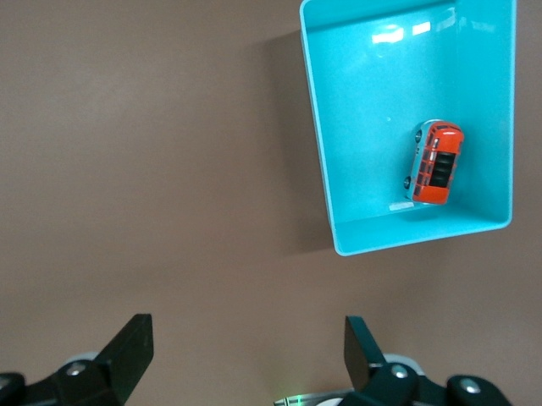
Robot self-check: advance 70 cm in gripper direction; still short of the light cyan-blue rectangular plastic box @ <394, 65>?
no
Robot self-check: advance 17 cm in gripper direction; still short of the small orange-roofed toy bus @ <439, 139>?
yes
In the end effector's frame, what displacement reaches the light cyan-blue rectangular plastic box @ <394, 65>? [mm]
right by 191 mm; up by 225 mm; forward by 338 mm
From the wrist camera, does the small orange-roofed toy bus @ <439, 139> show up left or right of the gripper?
right
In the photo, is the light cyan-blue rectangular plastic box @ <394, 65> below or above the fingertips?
above
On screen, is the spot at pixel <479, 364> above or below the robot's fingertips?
below
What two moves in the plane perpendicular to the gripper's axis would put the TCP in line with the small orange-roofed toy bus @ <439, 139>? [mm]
right by 245 mm; up by 116 mm
